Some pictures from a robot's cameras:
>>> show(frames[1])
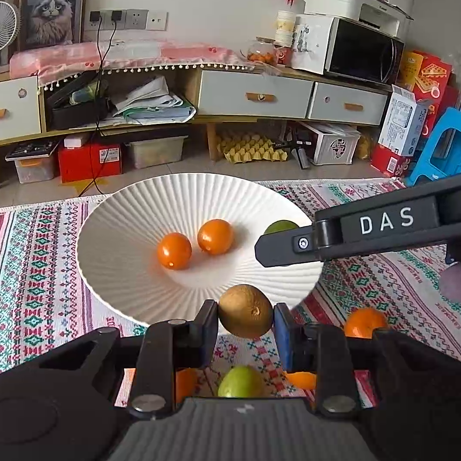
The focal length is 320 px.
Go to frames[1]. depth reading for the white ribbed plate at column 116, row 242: 11 inches
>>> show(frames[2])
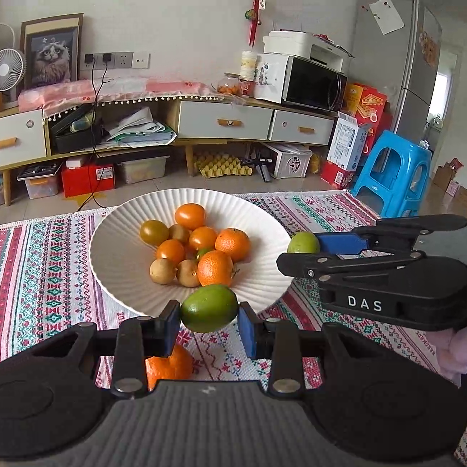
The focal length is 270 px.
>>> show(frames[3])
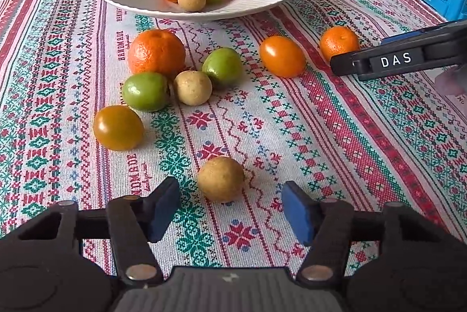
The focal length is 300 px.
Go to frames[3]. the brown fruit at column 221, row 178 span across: 1 inch
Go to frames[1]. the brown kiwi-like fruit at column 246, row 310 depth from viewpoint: 6 inches
